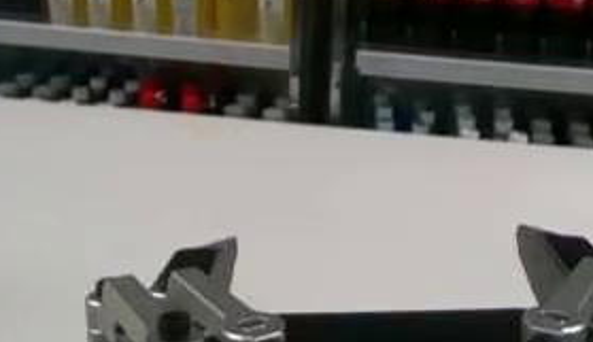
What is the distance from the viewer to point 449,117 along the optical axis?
1.272 meters

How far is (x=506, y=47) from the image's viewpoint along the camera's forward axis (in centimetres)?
110.5

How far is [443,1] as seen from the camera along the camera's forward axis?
1.093 metres

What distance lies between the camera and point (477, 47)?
3.658ft

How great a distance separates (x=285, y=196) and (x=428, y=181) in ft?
0.388

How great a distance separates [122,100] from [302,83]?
0.397 m

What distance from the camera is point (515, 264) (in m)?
0.464

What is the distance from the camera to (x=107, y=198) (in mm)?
529

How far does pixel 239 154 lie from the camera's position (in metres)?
0.604

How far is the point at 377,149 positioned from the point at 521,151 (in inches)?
5.22

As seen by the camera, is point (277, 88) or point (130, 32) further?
point (277, 88)

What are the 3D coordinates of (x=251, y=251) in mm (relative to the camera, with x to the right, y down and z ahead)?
(-28, 51, 472)

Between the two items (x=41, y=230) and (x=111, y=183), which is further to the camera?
(x=111, y=183)

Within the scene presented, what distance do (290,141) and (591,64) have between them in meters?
0.677

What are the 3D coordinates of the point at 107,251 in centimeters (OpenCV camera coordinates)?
(-11.9, 5.0, 47.0)

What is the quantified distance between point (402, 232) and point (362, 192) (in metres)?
0.062

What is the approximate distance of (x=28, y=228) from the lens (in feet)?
1.615

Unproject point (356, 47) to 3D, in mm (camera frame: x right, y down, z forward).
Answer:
(95, -195, 1098)

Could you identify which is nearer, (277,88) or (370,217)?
(370,217)

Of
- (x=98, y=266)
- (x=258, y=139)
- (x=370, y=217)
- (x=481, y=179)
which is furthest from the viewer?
(x=258, y=139)

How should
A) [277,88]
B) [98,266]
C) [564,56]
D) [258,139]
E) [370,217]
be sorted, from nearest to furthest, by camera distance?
[98,266], [370,217], [258,139], [564,56], [277,88]

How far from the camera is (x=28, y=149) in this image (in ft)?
1.965

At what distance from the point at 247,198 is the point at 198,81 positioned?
0.845m
